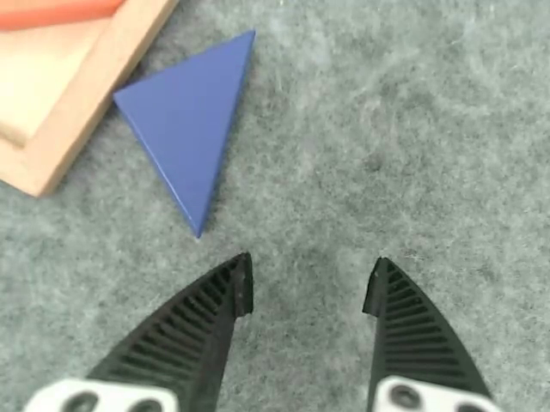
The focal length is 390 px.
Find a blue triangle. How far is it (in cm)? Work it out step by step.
Location: (178, 111)
Opposite edges: (118, 105), (227, 134)
Apparent size = √((227 - 118)² + (134 - 105)²) = 113 px
Physical size ≈ 3.2 cm
Distance from the camera = focal length × physical size / apparent size = 390 × 3.2 / 113 = 11.0 cm
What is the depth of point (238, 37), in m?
0.12
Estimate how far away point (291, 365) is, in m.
0.13
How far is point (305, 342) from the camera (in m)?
0.13
